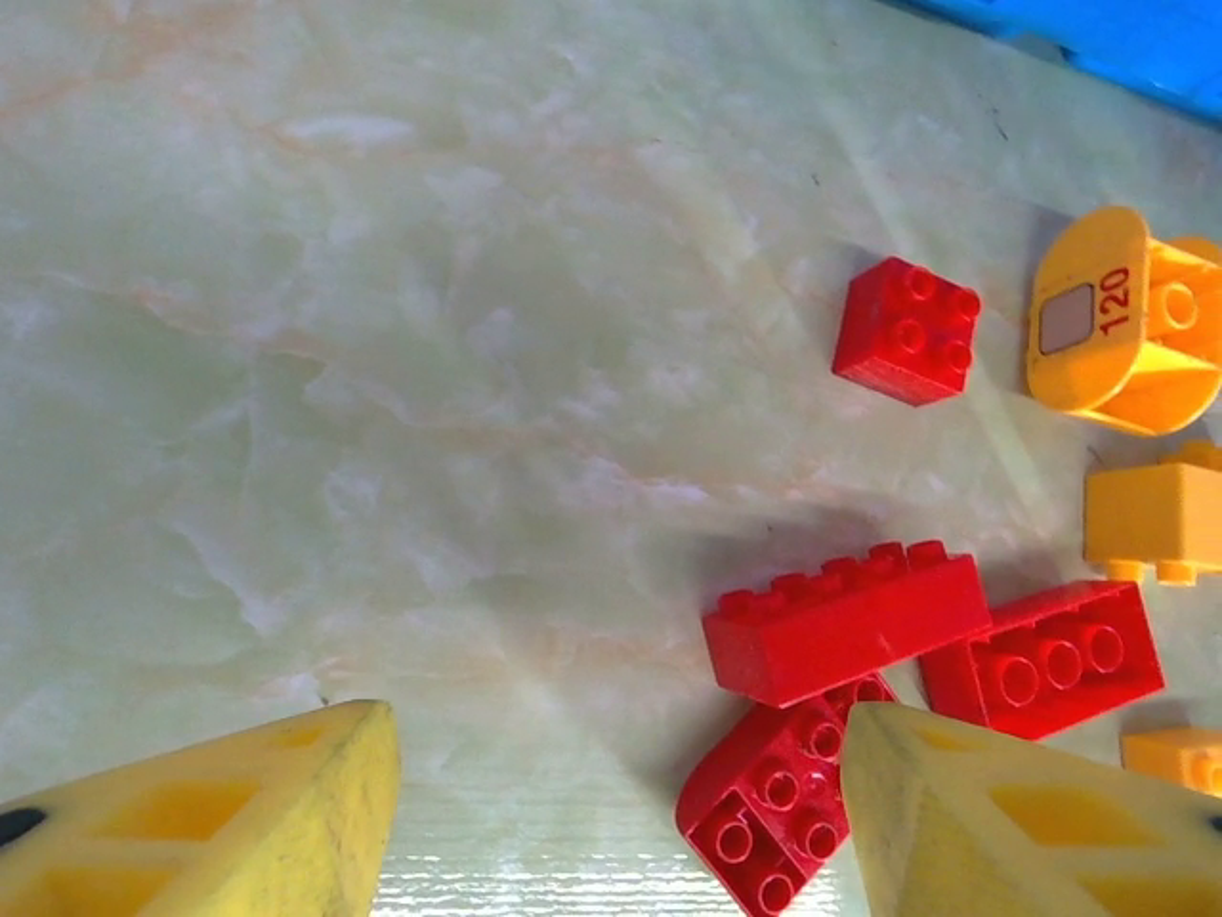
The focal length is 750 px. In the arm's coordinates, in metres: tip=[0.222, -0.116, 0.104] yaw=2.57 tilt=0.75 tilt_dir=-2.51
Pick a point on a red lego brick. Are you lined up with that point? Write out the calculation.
Red lego brick: at (909, 323)
Going straight down, the gripper lands at: (500, 644)
Error right in the image: about 0.103 m
Error up in the image: about 0.085 m
Image right, in the arm's axes = (cos(yaw), sin(yaw)) = (cos(2.57), sin(2.57)) = (-0.841, 0.541)
Image up, in the arm's axes = (-sin(yaw), cos(yaw)) = (-0.541, -0.841)
Move = error right * image right + error up * image up = 0.103 * (-0.841, 0.541) + 0.085 * (-0.541, -0.841) = (-0.133, -0.016) m
New position = tip + move = (0.222, -0.116) + (-0.133, -0.016) = (0.089, -0.132) m
Distance to move = sqrt((-0.133)^2 + (-0.016)^2) = 0.134 m
Lined up (within 0.02 m)? 0.134 >= 0.02, so no
